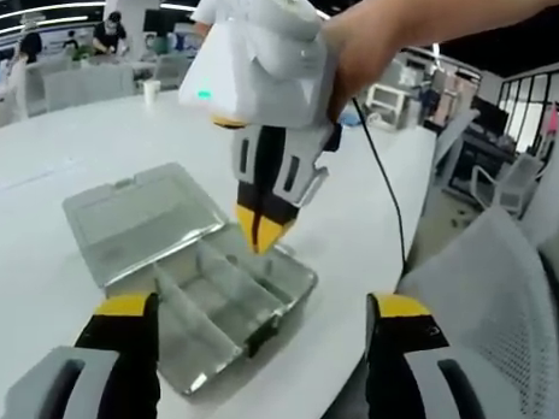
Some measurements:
Looking at pixel (x=174, y=4) and pixel (x=392, y=175), the camera sits closer to pixel (x=392, y=175).
The z-distance from the camera to pixel (x=246, y=319) is 0.233 meters.
The camera is separated from pixel (x=134, y=88) by 0.949 meters.
